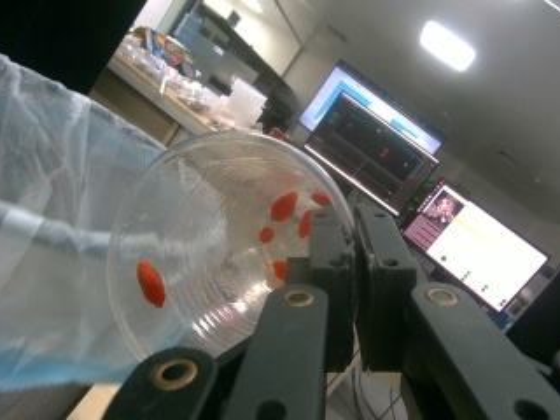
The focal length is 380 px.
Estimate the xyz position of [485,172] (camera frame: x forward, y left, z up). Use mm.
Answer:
(3451, -1951, 357)

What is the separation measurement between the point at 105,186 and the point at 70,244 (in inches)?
7.89

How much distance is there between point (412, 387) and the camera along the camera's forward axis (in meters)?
0.069

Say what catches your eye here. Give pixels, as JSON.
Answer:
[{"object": "clear plastic cup", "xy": [212, 254]}]

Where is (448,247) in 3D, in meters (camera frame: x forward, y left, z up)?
(1.716, -0.789, -0.176)

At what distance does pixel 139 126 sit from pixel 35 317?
152.5 cm

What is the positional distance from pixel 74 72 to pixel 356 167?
4.000ft

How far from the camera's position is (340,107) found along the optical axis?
6.005 feet

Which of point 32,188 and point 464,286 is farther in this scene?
point 464,286

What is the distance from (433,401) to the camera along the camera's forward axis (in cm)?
6.3

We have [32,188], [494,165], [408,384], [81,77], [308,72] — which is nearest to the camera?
[408,384]

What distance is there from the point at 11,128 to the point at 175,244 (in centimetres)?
25.0

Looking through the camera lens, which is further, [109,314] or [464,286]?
[464,286]

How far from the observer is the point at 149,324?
0.152 metres

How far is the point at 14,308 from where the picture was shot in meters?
0.174

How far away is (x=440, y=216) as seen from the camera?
172.0cm

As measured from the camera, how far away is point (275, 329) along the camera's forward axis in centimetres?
6.2

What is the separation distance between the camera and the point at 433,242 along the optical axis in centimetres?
173.7
